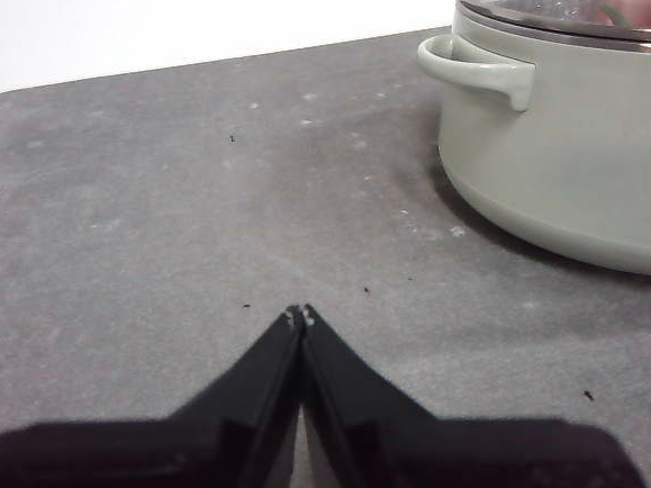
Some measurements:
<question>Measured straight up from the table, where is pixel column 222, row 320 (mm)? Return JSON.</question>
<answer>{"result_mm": 0}</answer>
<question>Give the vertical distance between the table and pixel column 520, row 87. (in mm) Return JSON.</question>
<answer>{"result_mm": 108}</answer>
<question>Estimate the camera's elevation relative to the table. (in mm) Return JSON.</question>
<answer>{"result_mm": 212}</answer>
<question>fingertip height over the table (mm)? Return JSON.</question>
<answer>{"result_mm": 116}</answer>
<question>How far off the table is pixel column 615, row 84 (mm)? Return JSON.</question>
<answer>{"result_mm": 116}</answer>
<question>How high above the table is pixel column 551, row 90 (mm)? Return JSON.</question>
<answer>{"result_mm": 108}</answer>
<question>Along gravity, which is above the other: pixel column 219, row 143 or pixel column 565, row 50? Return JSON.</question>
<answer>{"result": "pixel column 565, row 50"}</answer>
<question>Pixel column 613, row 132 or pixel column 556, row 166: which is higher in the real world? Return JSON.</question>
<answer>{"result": "pixel column 613, row 132"}</answer>
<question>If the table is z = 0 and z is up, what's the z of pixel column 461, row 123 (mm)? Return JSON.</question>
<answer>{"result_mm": 69}</answer>
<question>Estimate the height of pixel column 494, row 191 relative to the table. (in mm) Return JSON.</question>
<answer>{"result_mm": 37}</answer>
